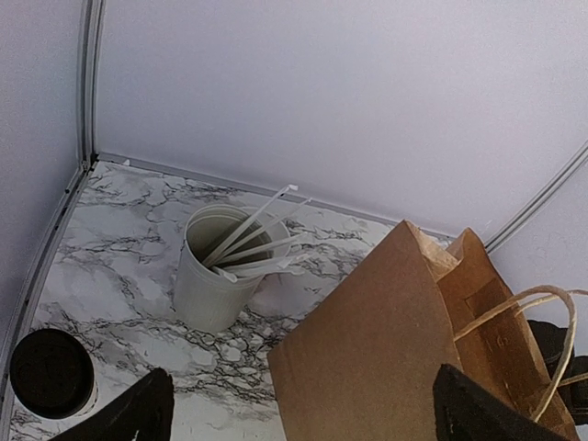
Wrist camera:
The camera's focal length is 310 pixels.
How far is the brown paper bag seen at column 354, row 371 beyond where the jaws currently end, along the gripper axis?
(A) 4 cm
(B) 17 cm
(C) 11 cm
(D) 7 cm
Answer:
(C)
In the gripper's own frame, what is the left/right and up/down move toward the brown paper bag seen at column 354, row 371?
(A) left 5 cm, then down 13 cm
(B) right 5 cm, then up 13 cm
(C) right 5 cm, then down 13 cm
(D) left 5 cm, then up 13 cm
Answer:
(C)
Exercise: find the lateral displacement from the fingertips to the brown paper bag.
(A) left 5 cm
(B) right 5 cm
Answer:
(B)
